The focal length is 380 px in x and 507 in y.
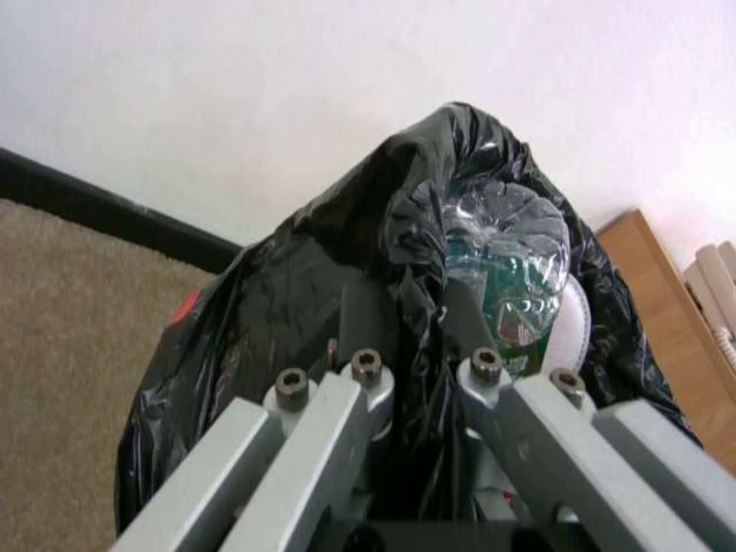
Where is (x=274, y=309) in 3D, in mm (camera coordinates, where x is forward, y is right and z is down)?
(141, -35, 10)

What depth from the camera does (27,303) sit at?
1.265ft

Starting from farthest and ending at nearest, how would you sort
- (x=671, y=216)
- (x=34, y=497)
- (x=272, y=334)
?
(x=671, y=216)
(x=34, y=497)
(x=272, y=334)

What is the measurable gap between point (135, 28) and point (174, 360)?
11.17 inches

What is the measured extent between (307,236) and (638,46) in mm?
431

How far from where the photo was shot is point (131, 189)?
0.44m

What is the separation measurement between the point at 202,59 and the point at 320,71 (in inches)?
4.27

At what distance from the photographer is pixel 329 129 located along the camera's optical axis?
16.31 inches

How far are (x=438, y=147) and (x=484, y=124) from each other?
0.03 metres

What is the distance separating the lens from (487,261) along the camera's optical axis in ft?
0.46

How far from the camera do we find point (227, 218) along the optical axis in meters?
0.49

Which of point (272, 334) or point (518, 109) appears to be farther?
point (518, 109)

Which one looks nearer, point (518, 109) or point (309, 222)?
point (309, 222)

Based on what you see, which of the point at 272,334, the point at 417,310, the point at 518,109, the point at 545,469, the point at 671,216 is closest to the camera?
the point at 545,469

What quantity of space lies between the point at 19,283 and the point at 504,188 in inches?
18.85

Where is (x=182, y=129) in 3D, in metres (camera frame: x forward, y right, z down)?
(0.390, -0.191, -0.115)

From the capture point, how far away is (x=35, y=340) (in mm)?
378

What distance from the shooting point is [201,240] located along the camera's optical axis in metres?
0.50

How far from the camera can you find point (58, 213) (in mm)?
428

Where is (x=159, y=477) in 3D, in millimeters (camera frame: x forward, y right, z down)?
(127, -71, 52)

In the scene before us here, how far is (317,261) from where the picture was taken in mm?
145

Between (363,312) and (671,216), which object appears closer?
(363,312)

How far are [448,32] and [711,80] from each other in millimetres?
334
